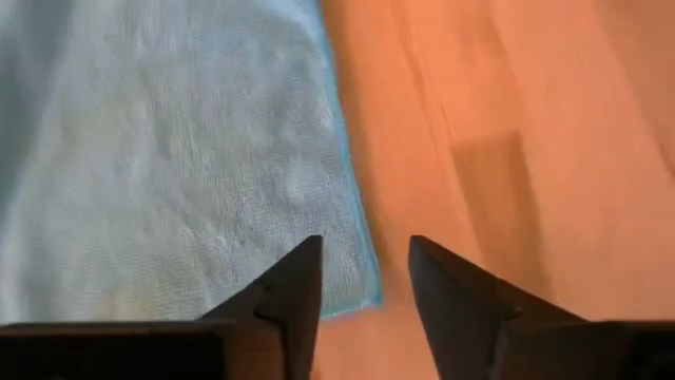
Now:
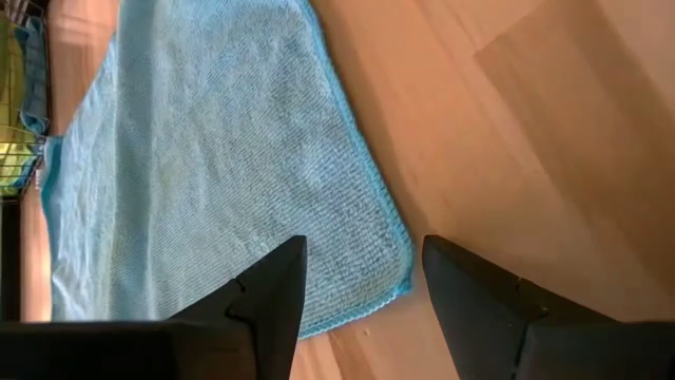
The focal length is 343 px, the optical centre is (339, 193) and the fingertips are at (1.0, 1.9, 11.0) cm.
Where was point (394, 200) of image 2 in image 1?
[371, 232]
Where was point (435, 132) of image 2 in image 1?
[411, 196]
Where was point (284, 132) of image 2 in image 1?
[271, 140]
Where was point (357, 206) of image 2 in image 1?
[334, 227]
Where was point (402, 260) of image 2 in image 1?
[370, 279]
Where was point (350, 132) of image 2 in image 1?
[344, 166]
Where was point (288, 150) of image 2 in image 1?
[273, 158]
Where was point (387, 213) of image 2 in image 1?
[362, 240]
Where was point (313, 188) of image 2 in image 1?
[293, 201]
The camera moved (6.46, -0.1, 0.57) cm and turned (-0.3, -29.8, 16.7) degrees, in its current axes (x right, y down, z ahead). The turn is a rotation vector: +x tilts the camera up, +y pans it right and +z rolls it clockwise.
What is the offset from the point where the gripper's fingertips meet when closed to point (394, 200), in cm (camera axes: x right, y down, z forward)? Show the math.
Same point in image 1: (371, 232)
Lens distortion: small
With the camera's turn undone = (371, 232) rotated by (0.3, 29.8, -16.7) degrees = (590, 195)
Disparity in x = 590 - 394 = 196 px
Pixels from centre = 590 - 339 = 251 px
Depth = (focal length * move right - pixels from centre * move ahead) / disparity = (343 * 6.46 - 251 * 0.57) / 196 = (2215.78 - 143.07) / 196 = 2072.71 / 196 = 10.6 cm
Right of the camera = (x - centre x) * depth / focal length = (394 - 339) * 10.6 / 343 = 1.7 cm
Down from the camera = (y - centre y) * depth / focal length = (200 - 193) * 10.6 / 343 = 0.2 cm
Offset = (right, down, depth) - fingertips = (1.7, 0.2, 10.6) - (1.0, 1.9, 11.0) = (0.7, -1.7, -0.4) cm
Between the fingers? maybe
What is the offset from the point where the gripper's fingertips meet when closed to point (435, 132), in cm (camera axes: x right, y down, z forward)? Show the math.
Same point in image 1: (411, 196)
Lens distortion: small
With the camera's turn undone = (411, 196) rotated by (0.3, 29.8, -16.7) degrees = (637, 136)
Disparity in x = 637 - 435 = 202 px
Pixels from centre = 637 - 339 = 298 px
Depth = (focal length * move right - pixels from centre * move ahead) / disparity = (343 * 6.46 - 298 * 0.57) / 202 = (2215.78 - 169.86) / 202 = 2045.92 / 202 = 10.1 cm
Right of the camera = (x - centre x) * depth / focal length = (435 - 339) * 10.1 / 343 = 2.8 cm
Down from the camera = (y - centre y) * depth / focal length = (132 - 193) * 10.1 / 343 = -1.8 cm
Offset = (right, down, depth) - fingertips = (2.8, -1.8, 10.1) - (1.0, 1.9, 11.0) = (1.8, -3.7, -0.9) cm
Between the fingers? no
